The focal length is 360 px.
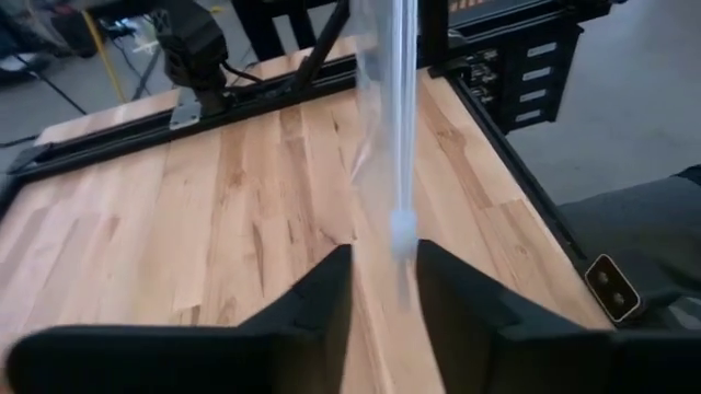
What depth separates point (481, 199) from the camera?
38.6 centimetres

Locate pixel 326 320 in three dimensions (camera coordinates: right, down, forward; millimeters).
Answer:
(-5, 21, 61)

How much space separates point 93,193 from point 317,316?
62.0 centimetres

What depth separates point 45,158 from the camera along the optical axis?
1.995 feet

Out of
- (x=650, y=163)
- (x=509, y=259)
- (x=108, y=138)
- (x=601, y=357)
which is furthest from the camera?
(x=650, y=163)

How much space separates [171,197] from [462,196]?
391 millimetres

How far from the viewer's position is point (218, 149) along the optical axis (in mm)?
548

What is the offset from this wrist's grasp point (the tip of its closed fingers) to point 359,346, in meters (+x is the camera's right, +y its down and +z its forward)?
(-0.004, 0.110, 0.203)

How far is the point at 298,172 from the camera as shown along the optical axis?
1.560 feet

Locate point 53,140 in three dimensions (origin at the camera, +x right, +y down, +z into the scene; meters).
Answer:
(-0.568, -0.113, 0.663)

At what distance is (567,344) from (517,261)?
319mm

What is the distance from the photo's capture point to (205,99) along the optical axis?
56.0 centimetres

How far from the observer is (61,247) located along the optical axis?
1.559 ft

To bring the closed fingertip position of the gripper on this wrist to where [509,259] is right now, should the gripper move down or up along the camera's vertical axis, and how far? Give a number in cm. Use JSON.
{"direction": "down", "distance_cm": 3.7}

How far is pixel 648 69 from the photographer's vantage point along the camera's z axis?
5.644 feet

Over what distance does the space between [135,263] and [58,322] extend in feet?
0.315

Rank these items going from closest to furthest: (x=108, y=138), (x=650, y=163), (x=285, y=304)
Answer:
(x=285, y=304)
(x=108, y=138)
(x=650, y=163)

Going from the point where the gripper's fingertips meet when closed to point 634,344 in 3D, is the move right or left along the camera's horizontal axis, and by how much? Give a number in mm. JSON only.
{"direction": "right", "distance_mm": 18}

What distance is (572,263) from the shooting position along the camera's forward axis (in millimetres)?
320

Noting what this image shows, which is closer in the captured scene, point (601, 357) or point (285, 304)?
point (601, 357)

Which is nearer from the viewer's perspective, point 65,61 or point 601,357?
point 601,357

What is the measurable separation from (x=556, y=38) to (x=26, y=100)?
4.045 m

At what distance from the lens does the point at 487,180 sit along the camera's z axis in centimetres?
40.2

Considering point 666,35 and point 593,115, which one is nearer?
point 593,115

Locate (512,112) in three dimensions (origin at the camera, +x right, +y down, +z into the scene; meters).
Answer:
(0.294, -0.163, 0.654)

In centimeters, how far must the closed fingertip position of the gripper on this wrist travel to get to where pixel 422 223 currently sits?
28.0

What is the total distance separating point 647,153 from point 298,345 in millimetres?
1809
